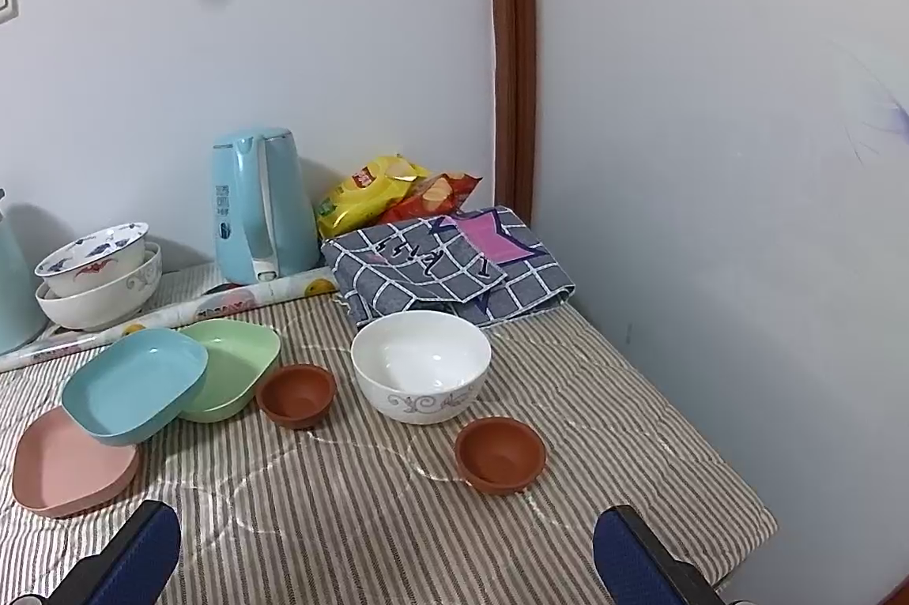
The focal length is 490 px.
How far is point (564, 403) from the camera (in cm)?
45.1
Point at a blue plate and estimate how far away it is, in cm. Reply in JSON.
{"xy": [133, 386], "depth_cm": 43.8}
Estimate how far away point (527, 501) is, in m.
0.367
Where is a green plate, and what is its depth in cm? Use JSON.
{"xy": [243, 351], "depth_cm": 52.9}
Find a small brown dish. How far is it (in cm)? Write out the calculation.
Pixel: (503, 454)
Endpoints: (455, 456), (546, 456)
Apparent span = 546 - 455 = 91 px
True span: about 7.3 cm
Depth = focal length * true span / apparent span = 490 * 7.3 / 91 = 39.3 cm
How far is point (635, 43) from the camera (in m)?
0.452
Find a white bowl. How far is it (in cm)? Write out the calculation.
Pixel: (419, 365)
Endpoints: (353, 367), (488, 367)
Apparent span = 488 - 353 = 135 px
True span: about 11.8 cm
Depth = focal length * true span / apparent span = 490 * 11.8 / 135 = 42.8 cm
